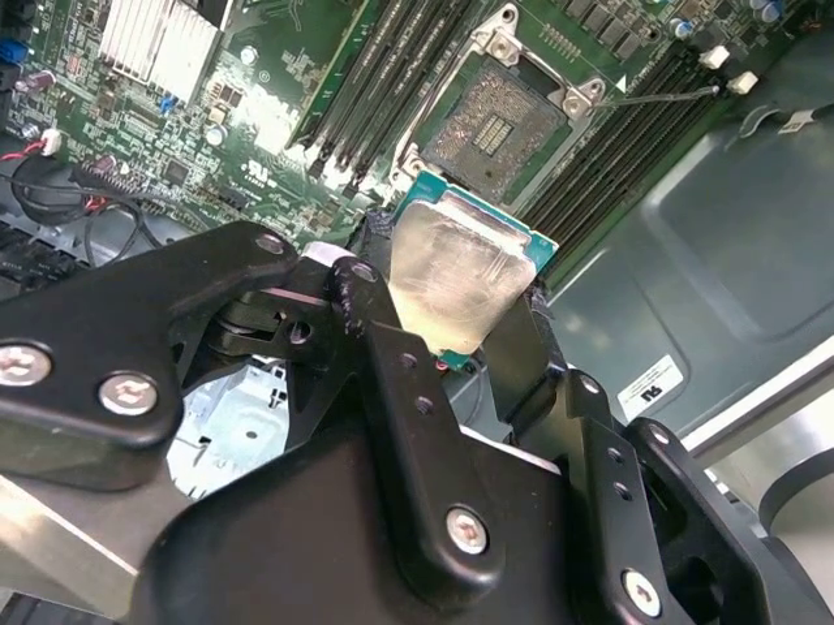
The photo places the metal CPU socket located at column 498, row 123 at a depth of 26 cm.
